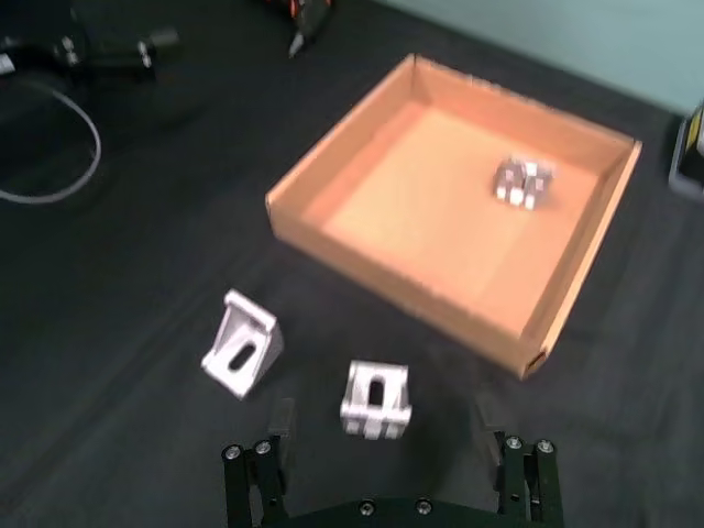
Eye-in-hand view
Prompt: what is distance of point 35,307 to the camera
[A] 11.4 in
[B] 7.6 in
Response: A

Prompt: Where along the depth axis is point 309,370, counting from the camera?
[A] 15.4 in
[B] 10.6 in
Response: B

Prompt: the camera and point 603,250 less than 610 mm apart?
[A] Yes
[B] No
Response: A

